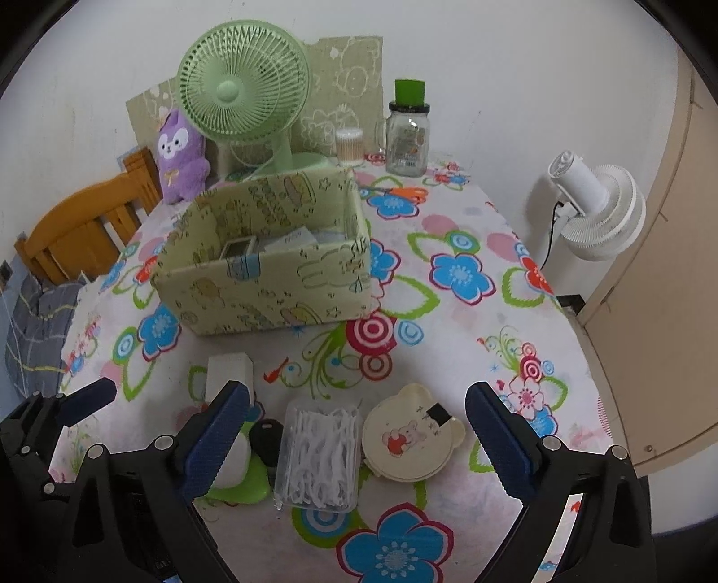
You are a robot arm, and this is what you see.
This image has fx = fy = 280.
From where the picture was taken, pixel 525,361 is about 23.5 centimetres away.
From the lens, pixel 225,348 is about 26.2 centimetres away.
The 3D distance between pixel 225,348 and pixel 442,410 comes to 21.8 centimetres.
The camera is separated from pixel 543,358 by 23.4 centimetres.
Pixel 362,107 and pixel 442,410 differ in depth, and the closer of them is pixel 442,410.
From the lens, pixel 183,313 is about 23.1 centimetres away.
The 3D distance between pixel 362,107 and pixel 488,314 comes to 49.5 centimetres.
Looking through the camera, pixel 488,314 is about 27.3 centimetres away.
